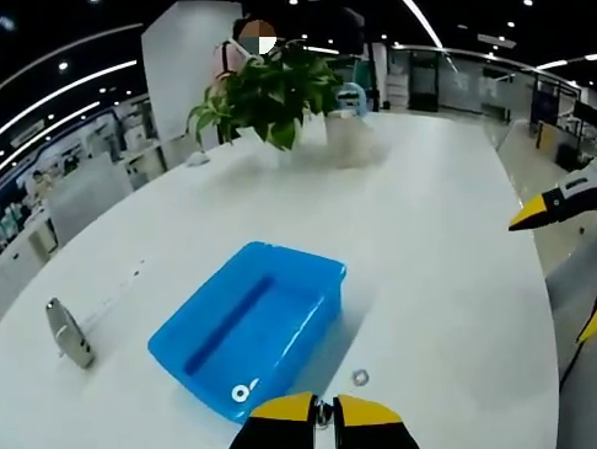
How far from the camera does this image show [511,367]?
15.1cm

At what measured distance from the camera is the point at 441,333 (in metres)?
0.205

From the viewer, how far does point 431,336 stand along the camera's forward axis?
8.09 inches

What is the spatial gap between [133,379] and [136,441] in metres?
0.075

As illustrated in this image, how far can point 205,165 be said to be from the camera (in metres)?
0.881

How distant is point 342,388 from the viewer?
18.2 centimetres

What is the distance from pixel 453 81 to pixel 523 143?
213.7 cm

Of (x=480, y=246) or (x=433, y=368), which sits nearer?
(x=433, y=368)

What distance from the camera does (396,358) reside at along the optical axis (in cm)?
19.5

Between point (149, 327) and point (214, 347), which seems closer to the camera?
point (214, 347)

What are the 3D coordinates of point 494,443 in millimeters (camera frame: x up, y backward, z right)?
(-163, -100, 149)

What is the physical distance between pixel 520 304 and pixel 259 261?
313 mm

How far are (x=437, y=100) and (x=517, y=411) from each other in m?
6.609

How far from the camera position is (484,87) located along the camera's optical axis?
4361mm

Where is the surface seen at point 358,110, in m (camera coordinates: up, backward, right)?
(0.309, -0.631, 0.148)

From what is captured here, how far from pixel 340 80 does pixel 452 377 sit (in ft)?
2.226

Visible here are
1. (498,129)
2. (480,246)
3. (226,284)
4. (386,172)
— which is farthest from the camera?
(498,129)

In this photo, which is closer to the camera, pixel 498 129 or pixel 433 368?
pixel 433 368

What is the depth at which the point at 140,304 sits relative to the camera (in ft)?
1.029

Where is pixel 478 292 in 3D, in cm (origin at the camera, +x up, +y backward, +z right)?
(-7.1, -23.7, 20.5)

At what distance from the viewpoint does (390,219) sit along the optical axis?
0.390 meters

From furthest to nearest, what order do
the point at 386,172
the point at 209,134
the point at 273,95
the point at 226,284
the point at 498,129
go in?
1. the point at 498,129
2. the point at 209,134
3. the point at 386,172
4. the point at 273,95
5. the point at 226,284

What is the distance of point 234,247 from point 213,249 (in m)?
0.038
